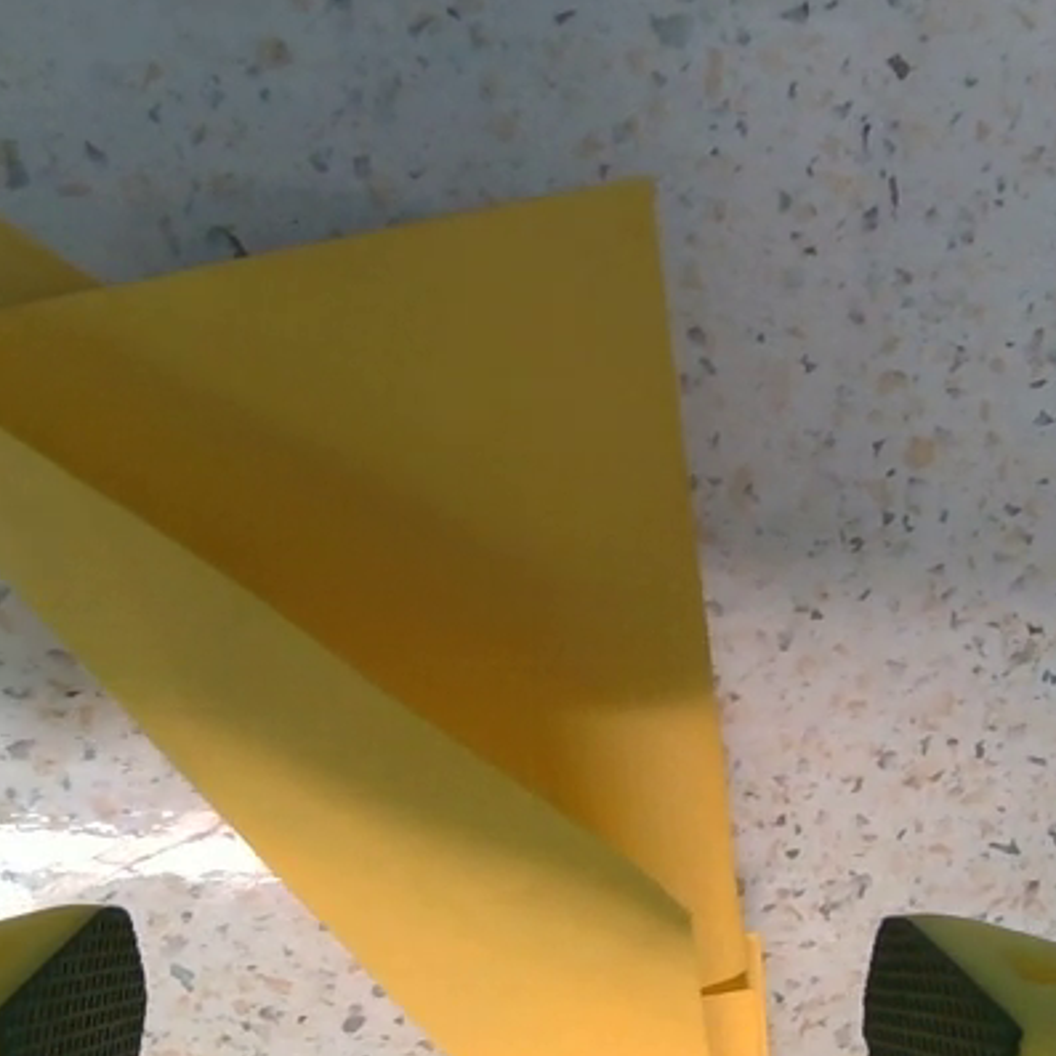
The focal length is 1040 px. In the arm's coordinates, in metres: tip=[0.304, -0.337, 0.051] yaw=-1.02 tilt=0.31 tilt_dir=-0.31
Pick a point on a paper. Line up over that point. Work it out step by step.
Paper: at (344, 501)
Spot straight below the gripper: (452, 822)
Error right in the image ≈ -0.010 m
Error up in the image ≈ 0.035 m
Image right, in the arm's axes = (cos(yaw), sin(yaw)) = (cos(-1.02), sin(-1.02)) = (0.523, -0.852)
Image up, in the arm's axes = (-sin(yaw), cos(yaw)) = (0.852, 0.523)
Move = error right * image right + error up * image up = -0.010 * (0.523, -0.852) + 0.035 * (0.852, 0.523) = (0.025, 0.027) m
Target = tip + move = (0.304, -0.337) + (0.025, 0.027) = (0.329, -0.310) m
Length of the move = sqrt(0.025^2 + 0.027^2) = 0.037 m
Lined up before moving (within 0.02 m)? 0.037 >= 0.02, so no
